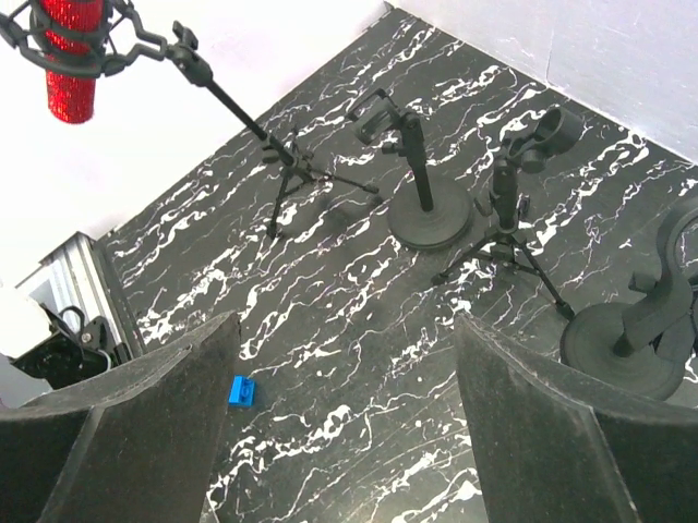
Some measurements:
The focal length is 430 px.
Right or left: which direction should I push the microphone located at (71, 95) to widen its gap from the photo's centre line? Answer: left
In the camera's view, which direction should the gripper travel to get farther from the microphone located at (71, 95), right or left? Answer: right
